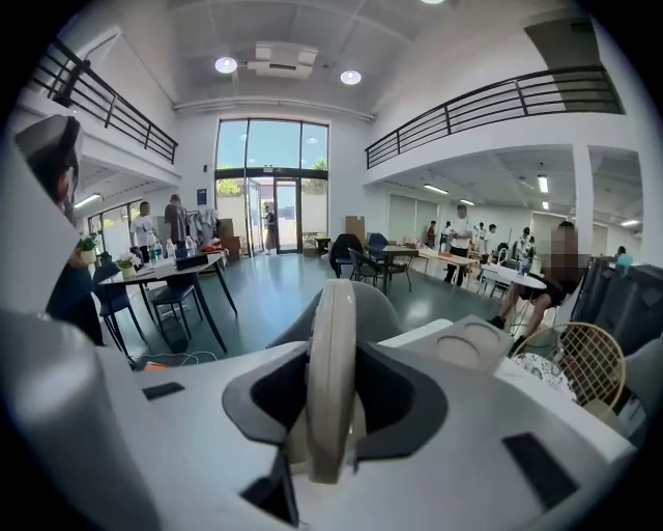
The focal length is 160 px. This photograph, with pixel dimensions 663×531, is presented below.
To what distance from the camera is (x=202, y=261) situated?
1.033 metres

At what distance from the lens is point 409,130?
2908mm

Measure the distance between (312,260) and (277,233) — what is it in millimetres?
1605

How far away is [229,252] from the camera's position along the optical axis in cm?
383.3

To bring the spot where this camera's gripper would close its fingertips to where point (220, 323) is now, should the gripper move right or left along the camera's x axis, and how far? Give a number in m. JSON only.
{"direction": "left", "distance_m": 1.292}

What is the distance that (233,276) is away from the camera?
2.877 meters

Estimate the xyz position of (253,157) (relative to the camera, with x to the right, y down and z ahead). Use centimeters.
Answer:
(-245.0, -328.1, 381.4)

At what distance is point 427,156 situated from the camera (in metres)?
2.551

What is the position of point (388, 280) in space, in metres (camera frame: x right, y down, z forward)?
(0.995, 0.255, 2.809)

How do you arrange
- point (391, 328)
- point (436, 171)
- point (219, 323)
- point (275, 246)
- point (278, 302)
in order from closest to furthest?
point (391, 328), point (219, 323), point (278, 302), point (436, 171), point (275, 246)

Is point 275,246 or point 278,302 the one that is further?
point 275,246

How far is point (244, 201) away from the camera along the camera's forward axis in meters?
4.121

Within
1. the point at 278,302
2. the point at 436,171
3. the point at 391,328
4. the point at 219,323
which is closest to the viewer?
the point at 391,328

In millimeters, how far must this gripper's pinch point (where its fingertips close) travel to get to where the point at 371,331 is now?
469

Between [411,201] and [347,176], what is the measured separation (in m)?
2.987

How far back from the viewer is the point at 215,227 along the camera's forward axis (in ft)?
11.806

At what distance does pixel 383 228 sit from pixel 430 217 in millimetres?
2714

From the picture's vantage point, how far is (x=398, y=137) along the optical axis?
3.312 m

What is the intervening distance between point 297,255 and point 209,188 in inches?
131.60

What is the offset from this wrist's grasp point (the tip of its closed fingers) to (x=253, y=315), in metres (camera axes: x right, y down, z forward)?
(-0.970, 0.531, 1.595)

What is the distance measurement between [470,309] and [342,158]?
206.08 inches

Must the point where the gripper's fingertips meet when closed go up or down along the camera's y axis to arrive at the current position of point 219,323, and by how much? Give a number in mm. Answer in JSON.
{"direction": "down", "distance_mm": 584}

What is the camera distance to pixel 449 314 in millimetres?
1752

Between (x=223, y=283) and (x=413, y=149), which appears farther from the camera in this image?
(x=413, y=149)

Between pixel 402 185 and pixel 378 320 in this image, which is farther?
pixel 402 185

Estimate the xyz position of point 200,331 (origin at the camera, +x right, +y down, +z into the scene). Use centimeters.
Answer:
(-143.4, 68.7, 129.4)

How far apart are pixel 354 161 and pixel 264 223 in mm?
3593
